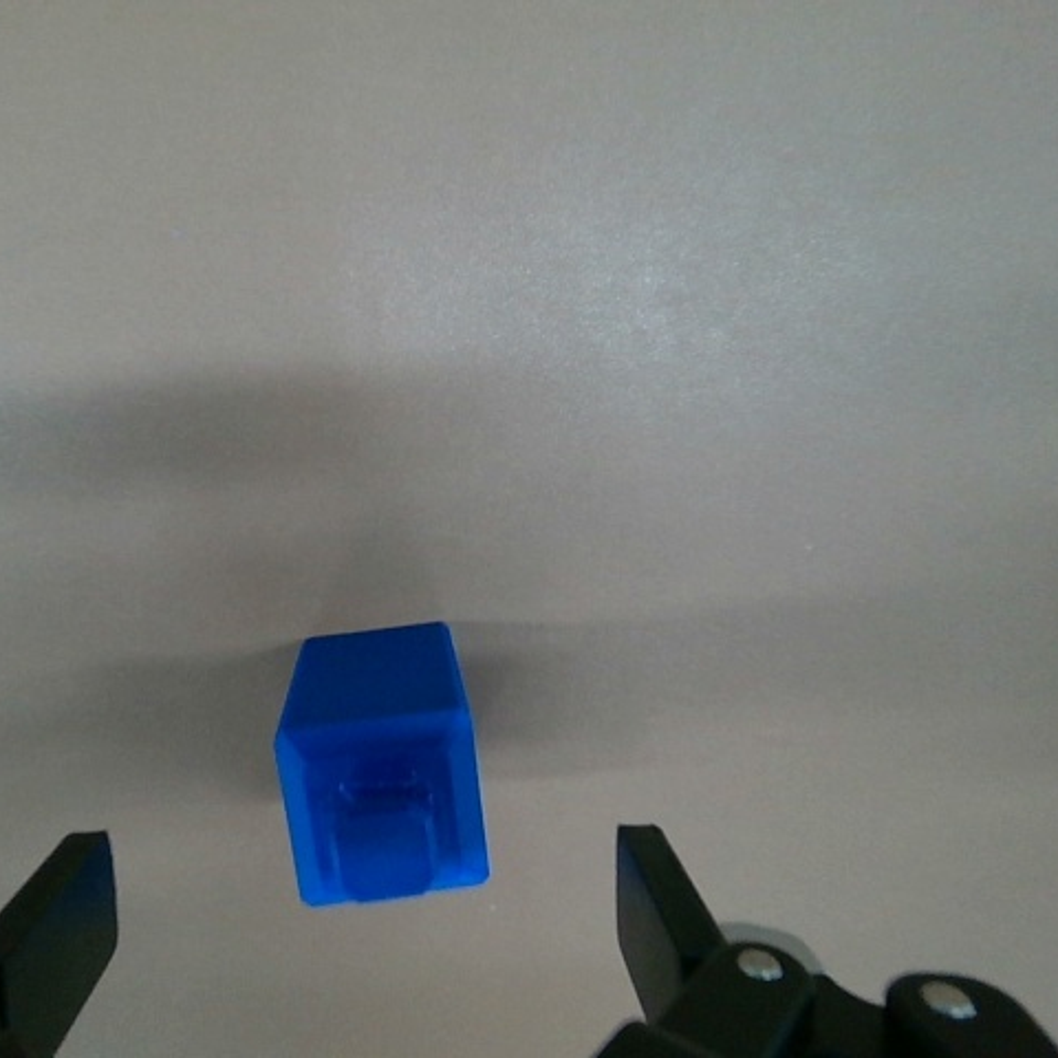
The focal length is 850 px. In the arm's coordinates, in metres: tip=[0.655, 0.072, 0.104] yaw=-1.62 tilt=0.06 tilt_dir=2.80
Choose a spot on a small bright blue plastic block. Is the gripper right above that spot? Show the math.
Small bright blue plastic block: at (375, 743)
Spot straight below the gripper: (389, 719)
Gap right in the image ≈ -0.004 m
Gap up in the image ≈ -0.004 m
Image right, in the arm's axes = (cos(yaw), sin(yaw)) = (cos(-1.62), sin(-1.62)) = (-0.049, -0.999)
Image up, in the arm's axes = (-sin(yaw), cos(yaw)) = (0.999, -0.049)
Move = gap right · image right + gap up · image up = -0.004 · (-0.049, -0.999) + (-0.004) · (0.999, -0.049) = (-0.004, 0.004) m
Target = tip + move = (0.655, 0.072) + (-0.004, 0.004) = (0.651, 0.076) m
Distance to move = √((-0.004)² + 0.004²) = 0.006 m
Lined up (within 0.02 m)? 0.006 < 0.02, so yes
